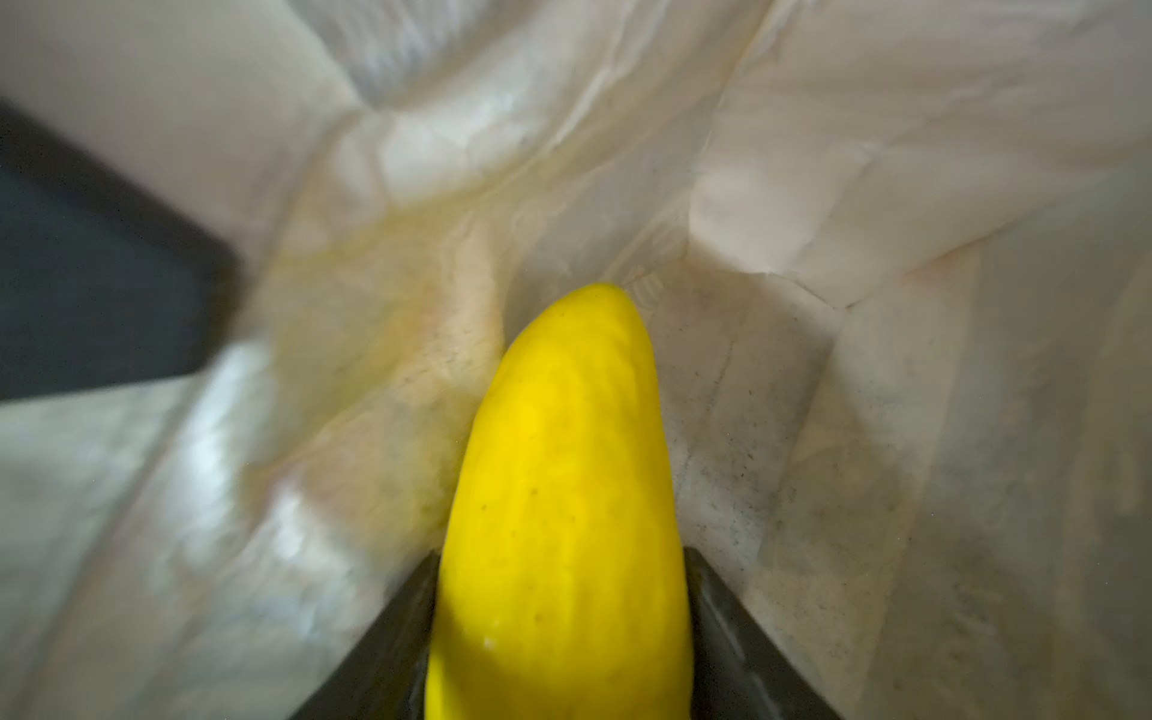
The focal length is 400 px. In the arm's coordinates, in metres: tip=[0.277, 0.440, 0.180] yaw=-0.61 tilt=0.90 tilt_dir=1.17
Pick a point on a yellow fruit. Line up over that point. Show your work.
Yellow fruit: at (560, 486)
Spot straight below the gripper: (555, 573)
Error right in the picture ≈ 0.007 m
Error up in the picture ≈ 0.016 m
Picture right, in the arm's axes = (cos(yaw), sin(yaw)) = (cos(-0.61), sin(-0.61)) = (0.820, -0.573)
Picture up, in the arm's axes = (-sin(yaw), cos(yaw)) = (0.573, 0.820)
Move = error right × picture right + error up × picture up = 0.007 × (0.820, -0.573) + 0.016 × (0.573, 0.820) = (0.015, 0.009) m
New position = tip + move = (0.277, 0.440) + (0.015, 0.009) = (0.292, 0.449) m
Length of the move = √(0.015² + 0.009²) = 0.017 m
Lined up to begin with (within 0.02 m)? 0.017 < 0.02, so yes
